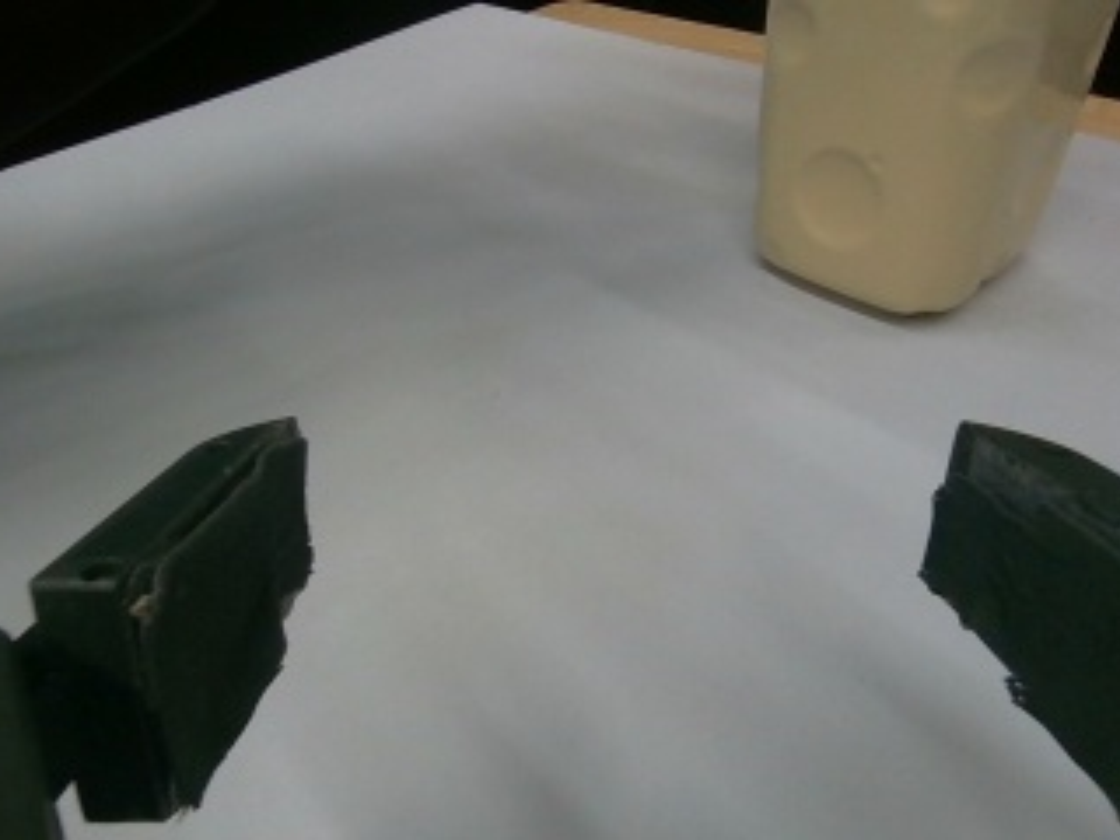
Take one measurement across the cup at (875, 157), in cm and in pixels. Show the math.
Actual span ≈ 9.4 cm
Opposite edges: (761, 157), (1062, 157)
Apparent span = 1062 − 761 = 301 px
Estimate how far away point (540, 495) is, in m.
0.223
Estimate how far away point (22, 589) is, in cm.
22.0
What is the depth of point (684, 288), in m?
0.290
